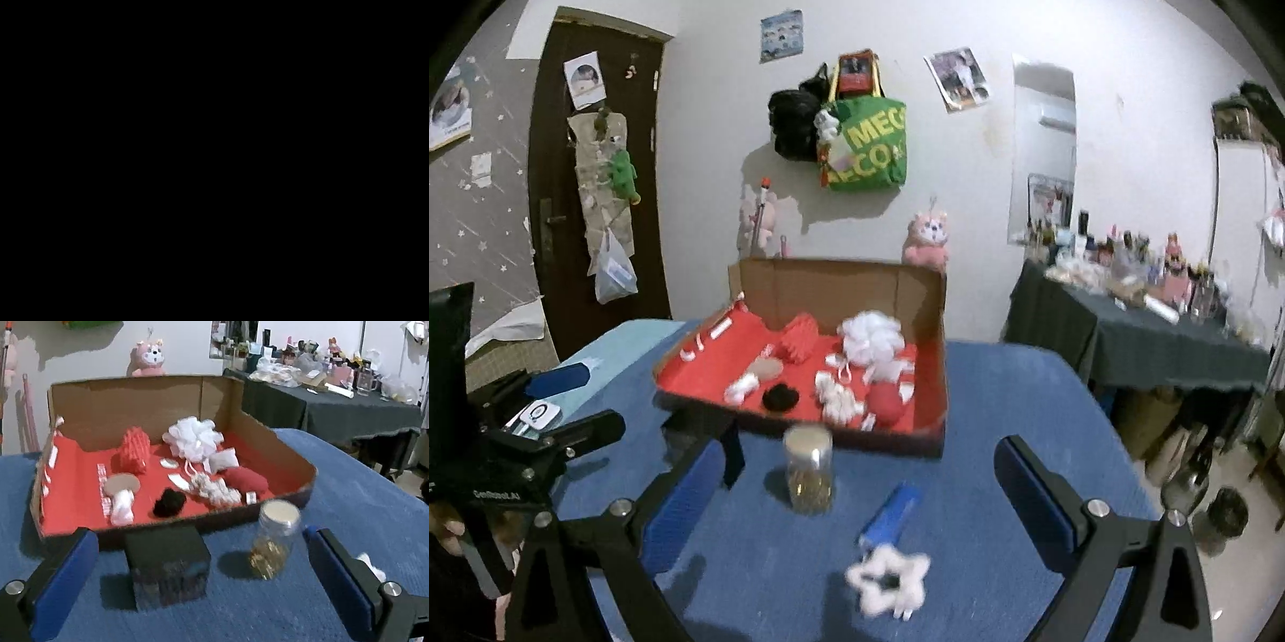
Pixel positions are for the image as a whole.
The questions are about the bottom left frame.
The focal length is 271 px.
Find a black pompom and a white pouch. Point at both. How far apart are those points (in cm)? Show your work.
Black pompom: pixel (168, 503), depth ≈ 32.2 cm
White pouch: pixel (224, 459), depth ≈ 45.4 cm
Difference across the image ≈ 9.5 cm
Depth difference = 45.4 − 32.2 = 13.2 cm
Total distance = √(difference across the image² + depth difference²) = √(9.5² + 13.2²) = 16.3 cm
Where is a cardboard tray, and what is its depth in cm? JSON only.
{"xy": [292, 456], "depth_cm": 38.9}
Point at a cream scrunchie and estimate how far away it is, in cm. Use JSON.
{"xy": [217, 488], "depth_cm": 36.7}
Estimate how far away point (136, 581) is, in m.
0.194
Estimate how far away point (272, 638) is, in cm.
19.3
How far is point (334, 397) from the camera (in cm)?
107.3
